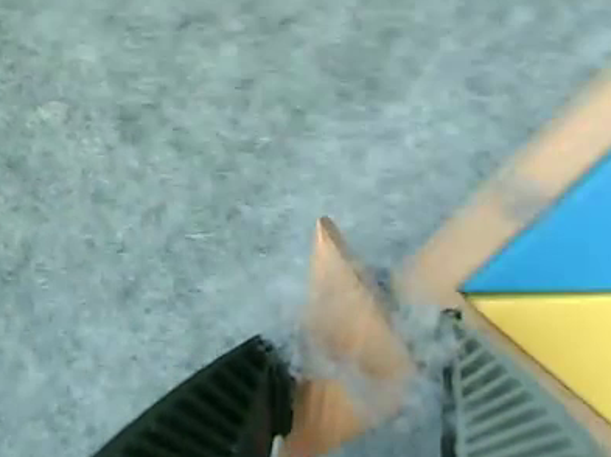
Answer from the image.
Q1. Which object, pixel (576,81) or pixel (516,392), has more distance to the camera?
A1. pixel (576,81)

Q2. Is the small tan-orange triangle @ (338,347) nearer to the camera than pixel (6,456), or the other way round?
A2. the small tan-orange triangle @ (338,347)

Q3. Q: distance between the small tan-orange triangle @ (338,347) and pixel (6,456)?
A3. 3.9 inches

